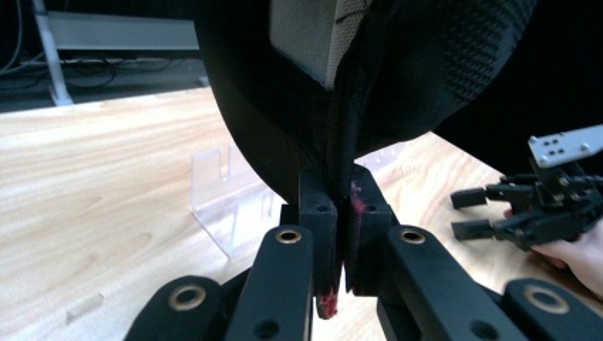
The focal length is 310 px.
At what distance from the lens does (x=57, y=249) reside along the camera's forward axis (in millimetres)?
241

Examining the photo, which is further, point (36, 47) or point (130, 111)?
point (36, 47)

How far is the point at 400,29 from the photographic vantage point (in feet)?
0.228

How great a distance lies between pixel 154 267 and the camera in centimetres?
24.8

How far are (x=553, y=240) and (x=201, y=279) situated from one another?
0.374 m

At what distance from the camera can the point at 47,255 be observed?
0.775 feet

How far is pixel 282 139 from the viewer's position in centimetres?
14.4

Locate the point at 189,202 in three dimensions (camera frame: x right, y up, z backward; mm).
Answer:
(-113, -32, -310)

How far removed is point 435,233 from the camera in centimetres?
36.2

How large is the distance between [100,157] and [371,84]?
13.49 inches

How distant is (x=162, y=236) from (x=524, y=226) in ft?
1.153

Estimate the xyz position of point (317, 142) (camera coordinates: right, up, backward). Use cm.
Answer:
(0.6, 1.1, -12.4)

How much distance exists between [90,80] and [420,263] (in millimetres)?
2115

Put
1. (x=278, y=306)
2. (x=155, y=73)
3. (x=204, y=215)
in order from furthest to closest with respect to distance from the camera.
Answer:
1. (x=155, y=73)
2. (x=204, y=215)
3. (x=278, y=306)

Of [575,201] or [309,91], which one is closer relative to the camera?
[309,91]

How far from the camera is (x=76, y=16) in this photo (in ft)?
4.626

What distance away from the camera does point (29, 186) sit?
28.0 cm

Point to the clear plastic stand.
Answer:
[232,203]
